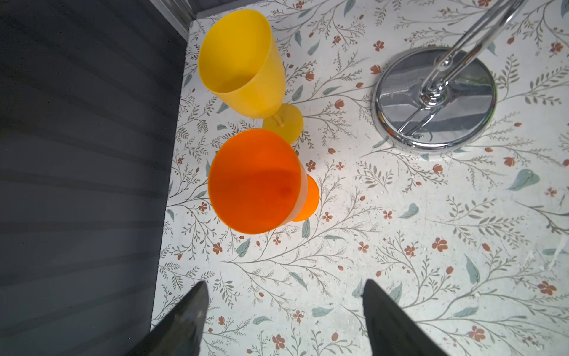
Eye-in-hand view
### Is pixel x=53, y=50 nearer the camera than pixel x=378, y=289 is?
Nope.

### Find the distance between pixel x=177, y=27 and the camera. Report lengths in millimetres.
478 mm.

### What is the depth value of pixel x=316, y=46? Report lengths in millimetres.
357 mm.

### Is pixel x=145, y=120 or is pixel x=453, y=190 the farther one from the camera?
Pixel x=145, y=120.

